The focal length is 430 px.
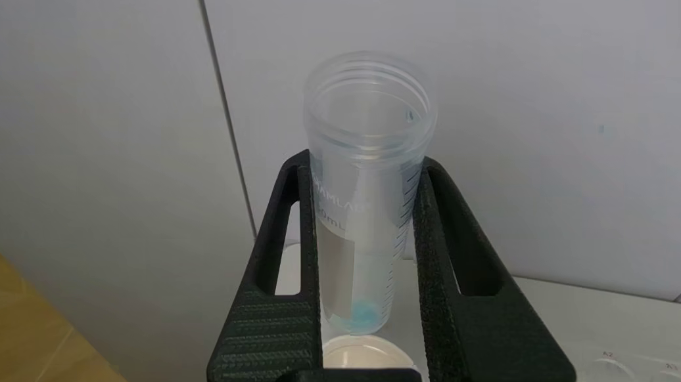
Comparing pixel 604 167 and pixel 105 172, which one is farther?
pixel 105 172

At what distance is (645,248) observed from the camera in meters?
0.363

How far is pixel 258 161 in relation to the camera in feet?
1.202

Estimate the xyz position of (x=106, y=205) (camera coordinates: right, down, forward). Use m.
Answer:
(-0.276, 0.018, 0.490)

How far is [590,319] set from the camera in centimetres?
37.4

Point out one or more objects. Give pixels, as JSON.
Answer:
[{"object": "clear test tube", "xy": [362, 207]}]

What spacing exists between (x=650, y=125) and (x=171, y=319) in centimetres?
70.2

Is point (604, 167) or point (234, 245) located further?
point (234, 245)

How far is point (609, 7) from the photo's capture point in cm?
23.2

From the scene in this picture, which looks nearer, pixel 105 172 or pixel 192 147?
pixel 192 147

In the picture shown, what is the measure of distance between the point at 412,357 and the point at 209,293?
0.333 meters

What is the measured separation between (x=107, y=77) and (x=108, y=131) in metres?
0.069

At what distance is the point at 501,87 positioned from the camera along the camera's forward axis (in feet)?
0.911

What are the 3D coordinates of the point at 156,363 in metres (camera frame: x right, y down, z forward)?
(-0.402, 0.377, 0.919)

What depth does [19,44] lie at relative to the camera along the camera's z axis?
321 mm

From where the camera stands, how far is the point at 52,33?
0.307 m

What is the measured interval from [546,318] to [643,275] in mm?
100

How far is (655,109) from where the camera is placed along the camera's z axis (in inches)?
10.70
